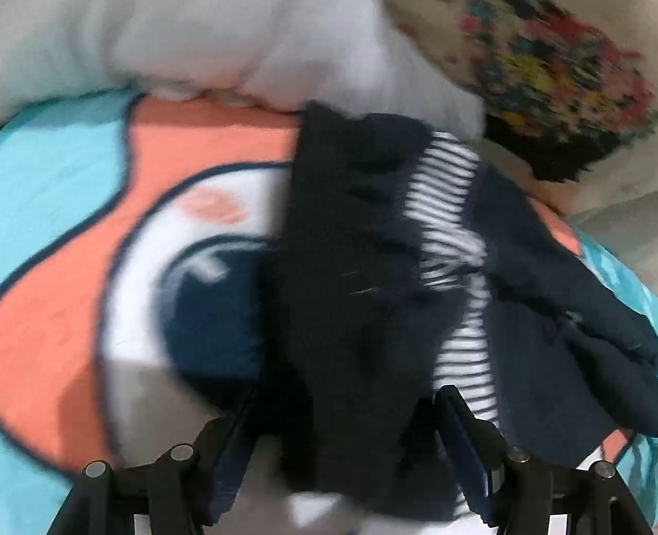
camera-to-point 391,276 distance - 13.3 centimetres
depth at point 144,438 - 8.4 centimetres
point 348,138 vs point 338,401 farther - Point 348,138
depth to point 168,436 - 8.7 centimetres
distance camera to point 141,254 - 11.9 centimetres
true distance point 295,356 to point 141,254 - 7.9 centimetres
measured depth of point 295,356 - 10.8 centimetres
